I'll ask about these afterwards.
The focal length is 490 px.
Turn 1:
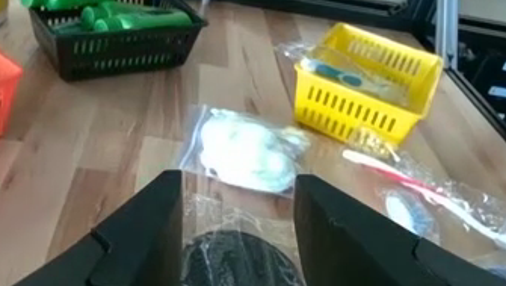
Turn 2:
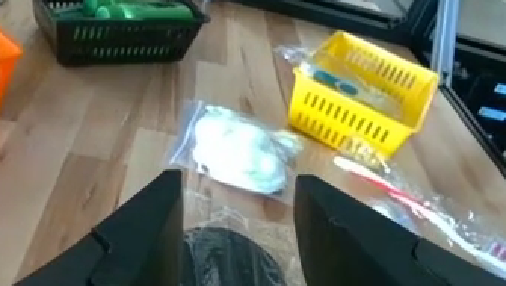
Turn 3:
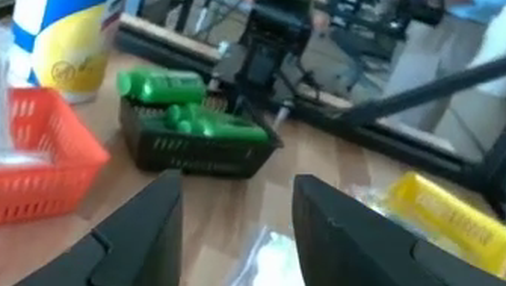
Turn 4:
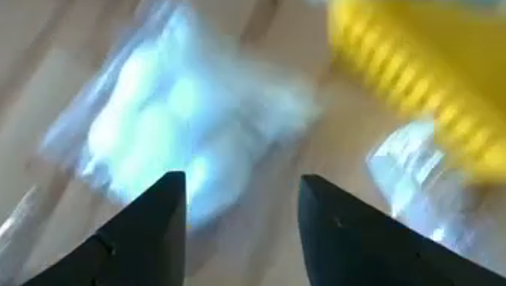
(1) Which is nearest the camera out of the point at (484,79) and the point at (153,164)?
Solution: the point at (153,164)
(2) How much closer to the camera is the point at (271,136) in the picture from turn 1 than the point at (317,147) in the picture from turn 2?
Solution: 5.9 cm
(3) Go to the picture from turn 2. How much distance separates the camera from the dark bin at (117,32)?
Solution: 42.0 cm
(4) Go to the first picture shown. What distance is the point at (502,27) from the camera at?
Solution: 78.1 cm
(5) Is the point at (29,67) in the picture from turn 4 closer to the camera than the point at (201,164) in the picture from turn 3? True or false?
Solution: true
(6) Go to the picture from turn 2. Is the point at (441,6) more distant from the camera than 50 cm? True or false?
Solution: true
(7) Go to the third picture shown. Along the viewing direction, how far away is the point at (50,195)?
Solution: 34.0 cm
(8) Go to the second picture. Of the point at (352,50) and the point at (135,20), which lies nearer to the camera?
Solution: the point at (135,20)
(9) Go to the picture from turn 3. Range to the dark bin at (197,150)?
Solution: 46.0 cm
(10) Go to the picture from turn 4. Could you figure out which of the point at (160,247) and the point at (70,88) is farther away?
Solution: the point at (70,88)
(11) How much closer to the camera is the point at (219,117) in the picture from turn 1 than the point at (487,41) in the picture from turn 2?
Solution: 40.9 cm
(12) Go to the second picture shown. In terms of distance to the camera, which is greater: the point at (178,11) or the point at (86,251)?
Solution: the point at (178,11)
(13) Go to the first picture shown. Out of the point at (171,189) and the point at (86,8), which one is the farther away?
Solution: the point at (86,8)
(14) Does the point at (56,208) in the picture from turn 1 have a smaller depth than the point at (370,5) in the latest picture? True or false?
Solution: false
